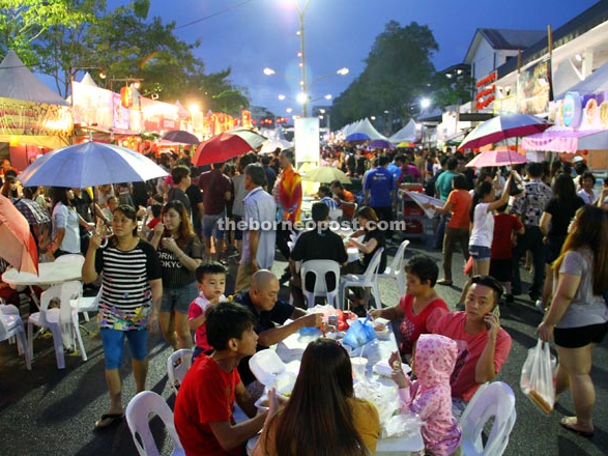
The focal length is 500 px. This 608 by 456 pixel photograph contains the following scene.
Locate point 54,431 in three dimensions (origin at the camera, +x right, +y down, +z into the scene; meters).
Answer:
(-2.00, 1.63, 4.02)

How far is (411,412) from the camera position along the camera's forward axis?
2563 mm

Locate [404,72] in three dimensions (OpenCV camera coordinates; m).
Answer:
(11.06, -17.16, 54.56)

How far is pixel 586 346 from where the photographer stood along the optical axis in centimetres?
361

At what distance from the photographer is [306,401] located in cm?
192

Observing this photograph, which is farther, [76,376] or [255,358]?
[76,376]

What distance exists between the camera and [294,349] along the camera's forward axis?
3.52 meters

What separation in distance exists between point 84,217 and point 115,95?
958 centimetres

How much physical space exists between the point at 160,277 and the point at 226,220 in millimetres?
5229

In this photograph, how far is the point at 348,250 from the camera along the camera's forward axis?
698 cm

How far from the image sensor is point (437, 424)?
2.56 metres

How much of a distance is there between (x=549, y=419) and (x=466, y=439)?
1.56 m

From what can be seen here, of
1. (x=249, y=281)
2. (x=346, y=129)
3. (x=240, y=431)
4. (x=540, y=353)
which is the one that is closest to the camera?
(x=240, y=431)

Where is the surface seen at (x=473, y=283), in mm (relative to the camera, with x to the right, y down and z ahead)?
(1138, 371, 3312)

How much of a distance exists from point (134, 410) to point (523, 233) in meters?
5.92

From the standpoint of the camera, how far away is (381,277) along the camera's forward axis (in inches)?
266

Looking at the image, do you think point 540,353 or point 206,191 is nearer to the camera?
point 540,353

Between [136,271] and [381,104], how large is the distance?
2080 inches

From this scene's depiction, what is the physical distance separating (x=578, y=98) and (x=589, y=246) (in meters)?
7.73

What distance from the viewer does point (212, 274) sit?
385 cm

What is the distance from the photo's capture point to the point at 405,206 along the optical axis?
458 inches

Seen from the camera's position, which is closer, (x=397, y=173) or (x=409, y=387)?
(x=409, y=387)

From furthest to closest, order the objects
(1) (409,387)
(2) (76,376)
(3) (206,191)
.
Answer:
(3) (206,191), (2) (76,376), (1) (409,387)
